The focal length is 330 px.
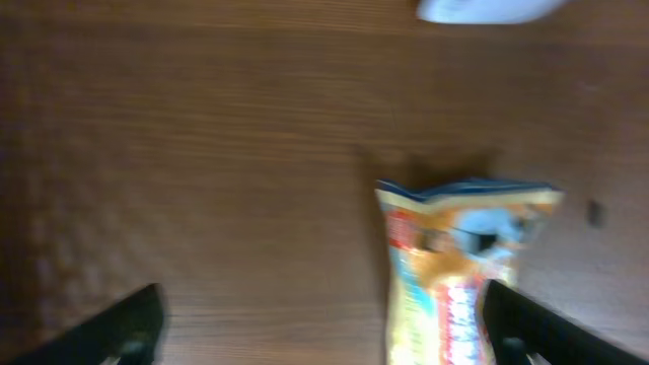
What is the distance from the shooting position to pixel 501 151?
0.283 m

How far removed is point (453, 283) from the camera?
0.269m

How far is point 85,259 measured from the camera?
29.2 centimetres

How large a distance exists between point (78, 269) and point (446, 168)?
1.114ft

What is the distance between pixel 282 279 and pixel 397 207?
0.405 ft

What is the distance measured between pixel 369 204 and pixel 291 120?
0.323 ft

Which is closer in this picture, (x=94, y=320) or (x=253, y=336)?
(x=94, y=320)

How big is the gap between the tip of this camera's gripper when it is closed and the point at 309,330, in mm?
235

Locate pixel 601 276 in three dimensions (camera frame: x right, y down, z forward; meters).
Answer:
(0.257, 0.087, 0.303)

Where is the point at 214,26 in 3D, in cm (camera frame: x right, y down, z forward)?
(-9.0, -12.6, 26.4)

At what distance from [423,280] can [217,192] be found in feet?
0.618

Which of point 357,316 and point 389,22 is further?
point 357,316

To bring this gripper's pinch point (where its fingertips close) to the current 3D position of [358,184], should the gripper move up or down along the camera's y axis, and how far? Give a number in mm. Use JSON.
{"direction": "up", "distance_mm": 33}

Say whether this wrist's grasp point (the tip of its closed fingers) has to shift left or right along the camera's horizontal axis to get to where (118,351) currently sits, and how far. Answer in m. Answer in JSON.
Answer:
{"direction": "left", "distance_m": 0.046}

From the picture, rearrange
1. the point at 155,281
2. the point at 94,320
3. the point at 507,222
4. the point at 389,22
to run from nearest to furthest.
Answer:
the point at 94,320 < the point at 507,222 < the point at 389,22 < the point at 155,281

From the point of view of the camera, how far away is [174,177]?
282mm

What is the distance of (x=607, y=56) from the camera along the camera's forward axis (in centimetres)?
27.3

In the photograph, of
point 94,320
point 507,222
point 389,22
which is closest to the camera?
point 94,320

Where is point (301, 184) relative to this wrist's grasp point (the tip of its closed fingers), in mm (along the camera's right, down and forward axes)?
(-20, -33, 189)

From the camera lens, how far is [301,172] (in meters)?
0.283

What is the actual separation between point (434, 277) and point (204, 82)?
0.808 feet

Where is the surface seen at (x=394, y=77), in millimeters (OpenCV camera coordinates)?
(57, -87, 272)

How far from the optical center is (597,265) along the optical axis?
301mm

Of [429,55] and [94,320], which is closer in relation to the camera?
[94,320]

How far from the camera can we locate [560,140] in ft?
0.927

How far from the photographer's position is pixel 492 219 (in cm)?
24.1

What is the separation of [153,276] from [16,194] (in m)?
0.135
